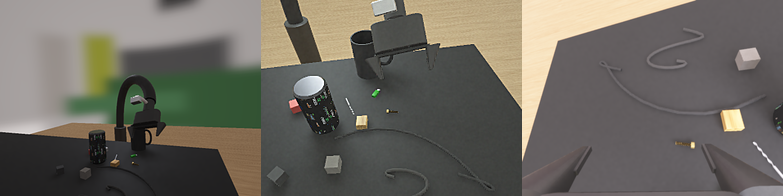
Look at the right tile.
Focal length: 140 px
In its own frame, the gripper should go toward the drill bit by 156 millimetres to the right and 58 millimetres down.
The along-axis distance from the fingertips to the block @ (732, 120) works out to 77 millimetres.
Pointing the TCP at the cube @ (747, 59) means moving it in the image up.
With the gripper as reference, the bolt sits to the right.
